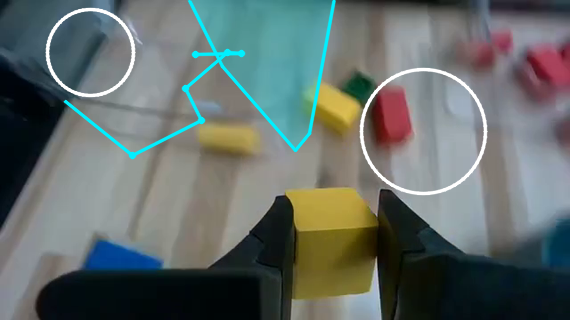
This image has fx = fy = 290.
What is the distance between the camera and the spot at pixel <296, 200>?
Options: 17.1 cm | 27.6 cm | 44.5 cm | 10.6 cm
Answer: 10.6 cm
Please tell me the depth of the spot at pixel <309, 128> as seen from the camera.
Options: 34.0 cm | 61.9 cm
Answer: 34.0 cm
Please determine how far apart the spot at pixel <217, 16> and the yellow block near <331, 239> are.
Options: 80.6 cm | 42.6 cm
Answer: 42.6 cm
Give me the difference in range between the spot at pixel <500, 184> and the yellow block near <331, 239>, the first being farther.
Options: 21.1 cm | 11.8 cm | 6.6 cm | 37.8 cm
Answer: 21.1 cm
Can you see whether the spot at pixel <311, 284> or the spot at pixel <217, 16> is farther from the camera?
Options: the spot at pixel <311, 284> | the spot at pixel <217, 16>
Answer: the spot at pixel <217, 16>
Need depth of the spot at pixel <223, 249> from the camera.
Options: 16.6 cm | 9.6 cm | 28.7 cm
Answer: 28.7 cm
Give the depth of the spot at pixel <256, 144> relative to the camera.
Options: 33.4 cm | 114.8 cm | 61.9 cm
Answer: 33.4 cm
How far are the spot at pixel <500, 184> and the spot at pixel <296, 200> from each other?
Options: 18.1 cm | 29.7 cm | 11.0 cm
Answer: 29.7 cm
